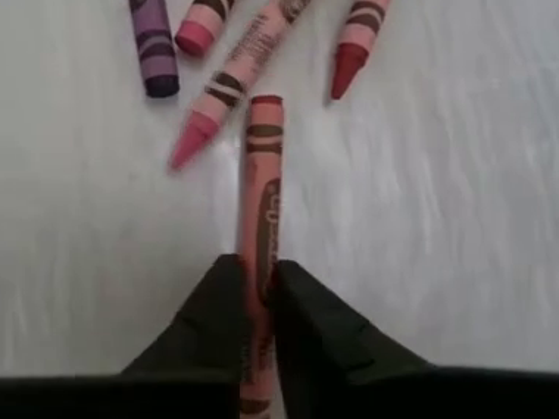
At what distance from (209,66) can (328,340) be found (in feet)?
0.21

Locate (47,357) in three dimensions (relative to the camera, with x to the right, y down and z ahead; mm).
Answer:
(-46, 30, 89)

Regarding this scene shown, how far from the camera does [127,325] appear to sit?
0.09 m

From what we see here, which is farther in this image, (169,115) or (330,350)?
(169,115)

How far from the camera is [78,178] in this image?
94 mm

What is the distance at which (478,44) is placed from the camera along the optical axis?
0.12m

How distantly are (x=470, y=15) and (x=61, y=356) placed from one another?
0.396 ft

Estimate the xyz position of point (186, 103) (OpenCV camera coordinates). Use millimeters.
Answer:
(-21, -23, 102)

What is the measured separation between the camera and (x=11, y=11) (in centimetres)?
9.4

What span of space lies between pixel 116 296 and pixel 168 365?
0.04 m

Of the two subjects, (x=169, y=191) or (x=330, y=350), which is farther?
(x=169, y=191)

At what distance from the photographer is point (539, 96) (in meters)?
0.12

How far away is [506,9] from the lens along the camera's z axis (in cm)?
12.3

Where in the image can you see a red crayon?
[261,185]

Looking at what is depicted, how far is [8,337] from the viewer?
0.286 ft

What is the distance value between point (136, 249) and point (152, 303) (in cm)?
1.2

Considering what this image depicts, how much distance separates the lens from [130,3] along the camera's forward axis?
9.8 centimetres
